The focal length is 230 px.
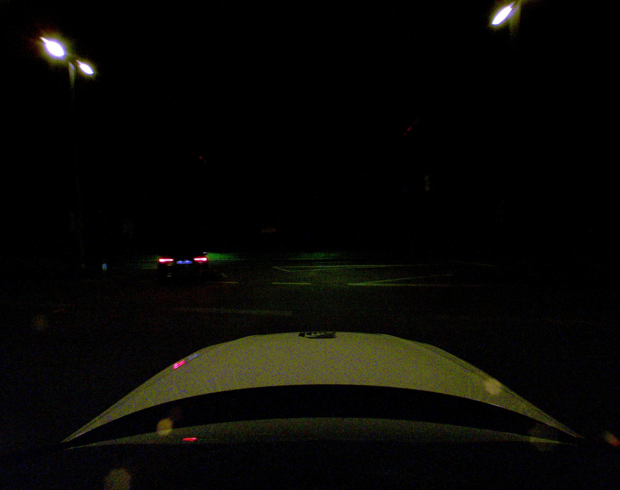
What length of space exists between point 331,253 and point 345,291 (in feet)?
51.8

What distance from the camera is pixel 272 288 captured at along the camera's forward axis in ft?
26.4

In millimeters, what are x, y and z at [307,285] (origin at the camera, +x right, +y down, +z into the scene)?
(-264, 1512, 8531)

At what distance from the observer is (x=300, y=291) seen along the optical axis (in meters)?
7.54

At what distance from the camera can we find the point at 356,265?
1531cm

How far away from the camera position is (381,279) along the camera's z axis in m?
9.69

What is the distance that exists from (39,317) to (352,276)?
9506 millimetres

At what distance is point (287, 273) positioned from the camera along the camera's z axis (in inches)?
476

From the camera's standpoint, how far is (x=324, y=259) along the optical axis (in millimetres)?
22246

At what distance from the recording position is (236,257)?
915 inches

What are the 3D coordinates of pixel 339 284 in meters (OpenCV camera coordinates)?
(0.96, 1.51, 8.71)

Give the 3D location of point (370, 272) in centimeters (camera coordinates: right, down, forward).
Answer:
(283, 146, 1179)

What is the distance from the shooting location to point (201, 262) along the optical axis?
9.09m

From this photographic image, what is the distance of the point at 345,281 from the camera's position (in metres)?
9.48
